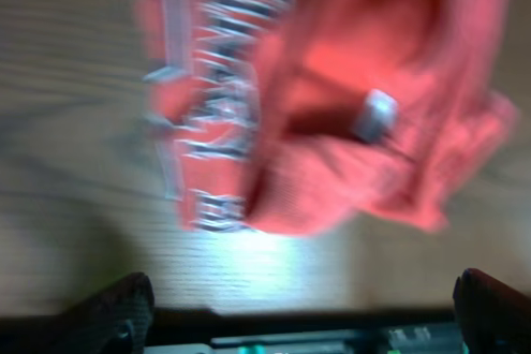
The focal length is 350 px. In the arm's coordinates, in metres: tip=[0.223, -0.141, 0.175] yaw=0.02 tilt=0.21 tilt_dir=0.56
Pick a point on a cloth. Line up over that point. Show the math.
Cloth: pixel (286, 69)
Where the gripper would land: (266, 150)
Offset right in the image ≈ 0.014 m
Offset up in the image ≈ 0.047 m
Image right, in the arm's axes = (cos(yaw), sin(yaw)) = (cos(0.02), sin(0.02)) = (1.000, 0.020)
Image up, in the arm's axes = (-sin(yaw), cos(yaw)) = (-0.020, 1.000)
Move = offset right × image right + offset up × image up = 0.014 × (1.000, 0.020) + 0.047 × (-0.020, 1.000) = (0.013, 0.047) m
Goal = tip + move = (0.223, -0.141) + (0.013, 0.047) = (0.236, -0.094) m
Length of the move = √(0.013² + 0.047²) = 0.049 m
Already lined up (within 0.02 m)? 0.049 ≥ 0.02, so no
